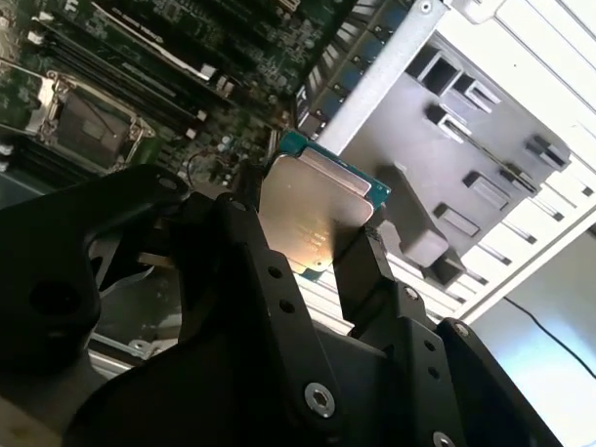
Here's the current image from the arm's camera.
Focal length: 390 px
The range from the camera to pixel (496, 162) is 0.409 m.
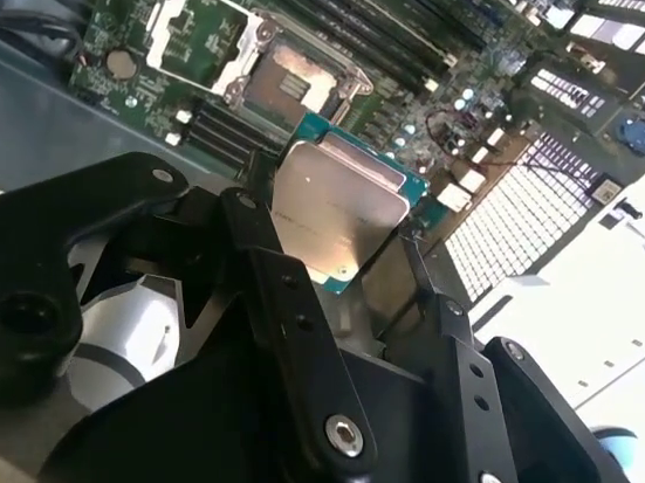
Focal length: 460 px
The range from the camera to pixel (445, 19) is 0.318 m.
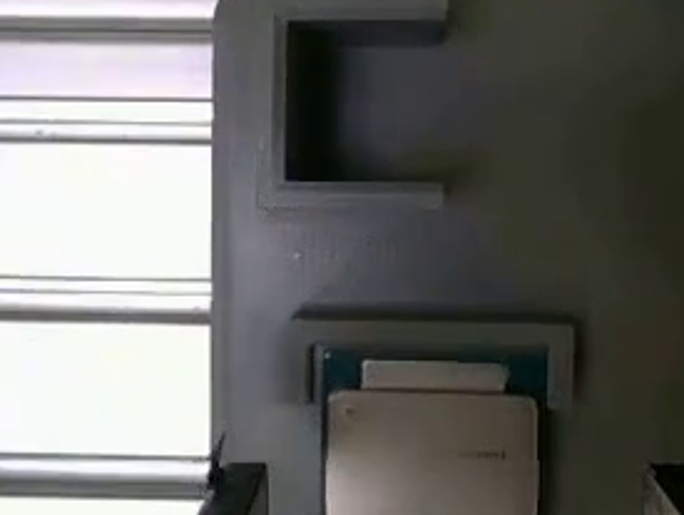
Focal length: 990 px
The range from the camera to pixel (528, 110) is 0.204 m.
